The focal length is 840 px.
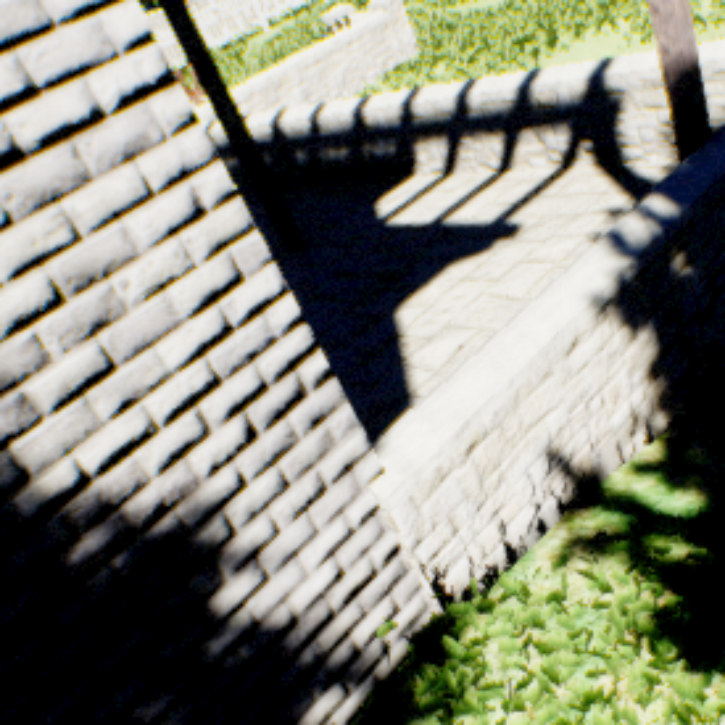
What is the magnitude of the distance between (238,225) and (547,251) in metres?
4.18

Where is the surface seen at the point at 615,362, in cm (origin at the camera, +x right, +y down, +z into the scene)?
(131, 0, 424)

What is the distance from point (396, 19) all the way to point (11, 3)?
14.3 metres

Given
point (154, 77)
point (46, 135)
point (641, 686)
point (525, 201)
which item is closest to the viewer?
point (46, 135)

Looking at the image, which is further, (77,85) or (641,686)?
(641,686)

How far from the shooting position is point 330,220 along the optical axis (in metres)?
9.63

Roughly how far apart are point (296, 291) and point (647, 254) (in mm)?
4373

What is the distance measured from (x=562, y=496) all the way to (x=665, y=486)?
1.98 ft

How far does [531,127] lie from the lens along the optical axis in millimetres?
8186

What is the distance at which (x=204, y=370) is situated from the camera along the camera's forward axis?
290 centimetres

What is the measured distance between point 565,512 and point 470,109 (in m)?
5.53

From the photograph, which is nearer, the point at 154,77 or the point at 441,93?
the point at 154,77

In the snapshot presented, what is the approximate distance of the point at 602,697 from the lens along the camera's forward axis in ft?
9.44

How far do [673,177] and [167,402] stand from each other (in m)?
3.19

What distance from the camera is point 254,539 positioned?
10.0ft

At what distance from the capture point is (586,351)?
408cm

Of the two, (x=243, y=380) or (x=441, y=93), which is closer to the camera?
(x=243, y=380)

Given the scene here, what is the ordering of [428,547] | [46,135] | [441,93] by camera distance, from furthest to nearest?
1. [441,93]
2. [428,547]
3. [46,135]

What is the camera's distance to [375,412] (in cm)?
560

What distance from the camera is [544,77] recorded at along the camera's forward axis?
7.82 meters

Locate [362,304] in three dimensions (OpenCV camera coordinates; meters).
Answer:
(0.05, -0.44, 7.26)

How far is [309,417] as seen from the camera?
10.4 feet

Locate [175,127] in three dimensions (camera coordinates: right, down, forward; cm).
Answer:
(-52, -67, 280)
